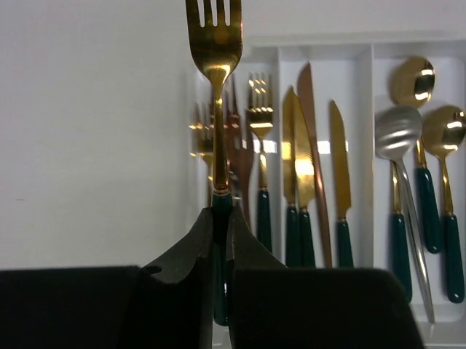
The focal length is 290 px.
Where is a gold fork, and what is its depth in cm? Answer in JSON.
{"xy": [215, 45], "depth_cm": 12.6}
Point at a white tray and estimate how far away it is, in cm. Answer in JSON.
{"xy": [350, 72], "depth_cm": 27.4}
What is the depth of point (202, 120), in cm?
27.9
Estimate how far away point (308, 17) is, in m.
0.277
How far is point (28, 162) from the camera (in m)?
0.296
